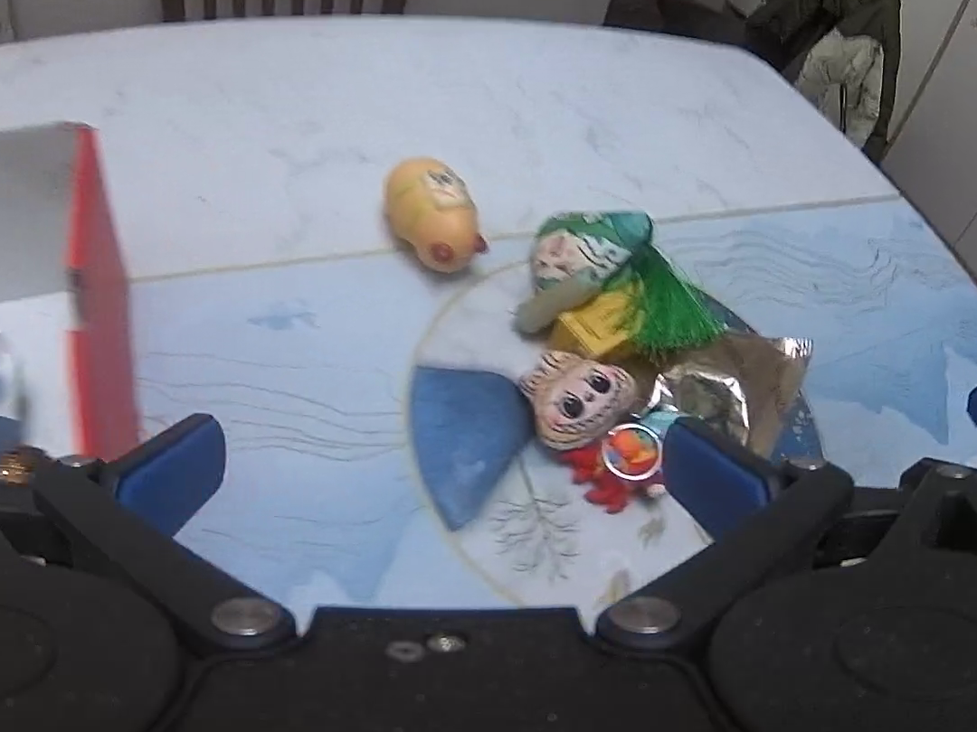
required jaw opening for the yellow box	4 centimetres
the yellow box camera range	34 centimetres
